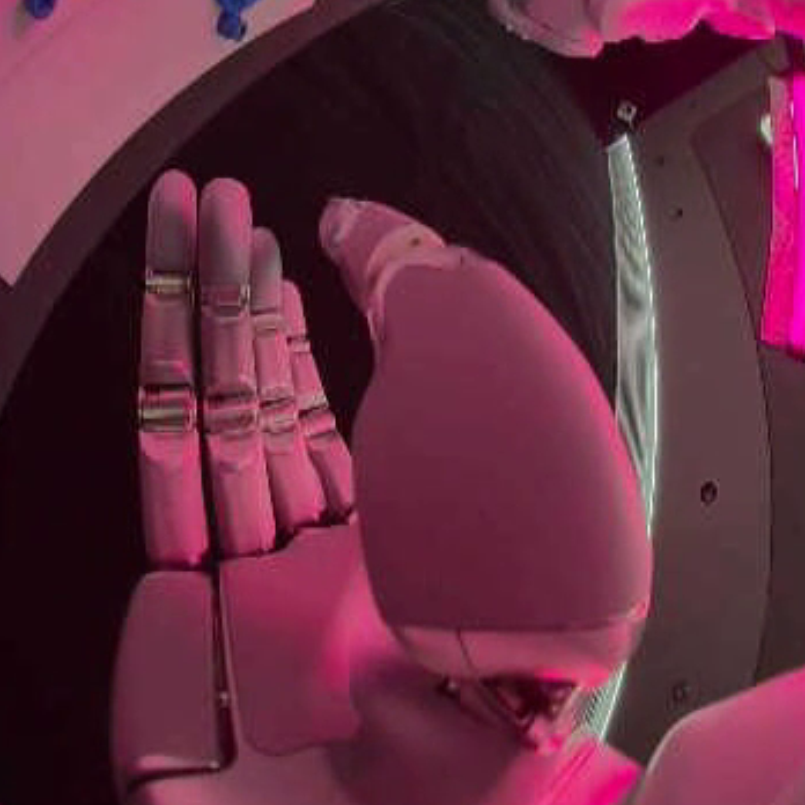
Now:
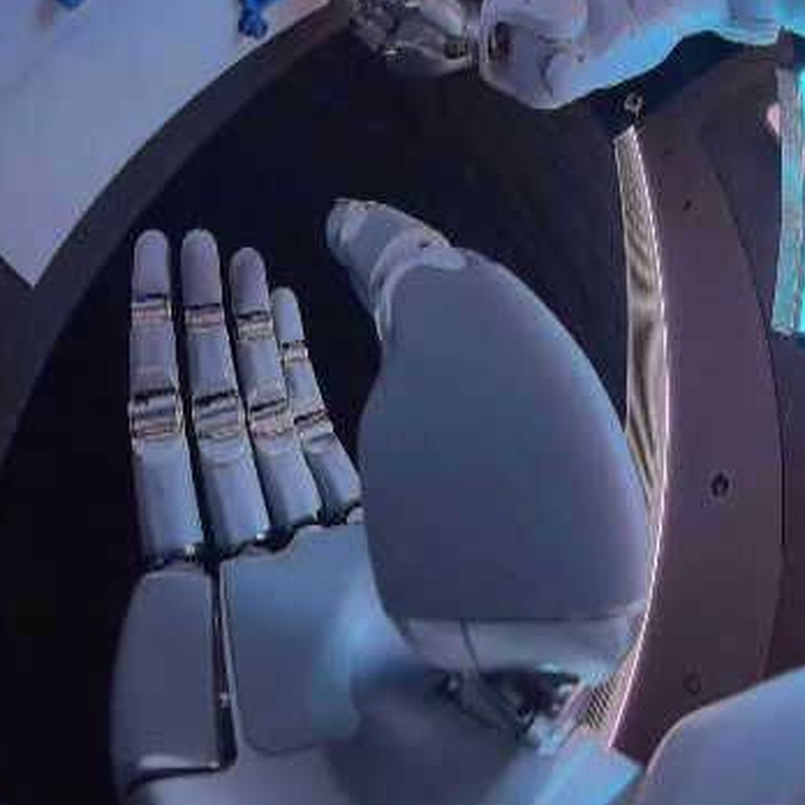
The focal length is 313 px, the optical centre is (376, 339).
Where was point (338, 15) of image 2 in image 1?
[323, 17]
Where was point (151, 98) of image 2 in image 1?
[128, 99]
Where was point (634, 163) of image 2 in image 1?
[627, 172]
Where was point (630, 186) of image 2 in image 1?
[623, 194]
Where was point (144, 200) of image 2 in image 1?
[123, 201]
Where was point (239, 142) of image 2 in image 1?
[221, 143]
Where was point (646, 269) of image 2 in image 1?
[637, 276]
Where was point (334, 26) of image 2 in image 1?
[318, 29]
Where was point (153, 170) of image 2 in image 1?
[133, 170]
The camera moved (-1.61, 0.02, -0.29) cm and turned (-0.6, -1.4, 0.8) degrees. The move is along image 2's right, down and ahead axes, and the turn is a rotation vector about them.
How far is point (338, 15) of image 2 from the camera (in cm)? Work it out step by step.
In image 1: (323, 17)
Lens distortion: too large to triangulate
Depth ≈ 37.7 cm
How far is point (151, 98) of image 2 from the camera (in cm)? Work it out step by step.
In image 1: (128, 99)
Lens distortion: too large to triangulate
Depth ≈ 16.3 cm
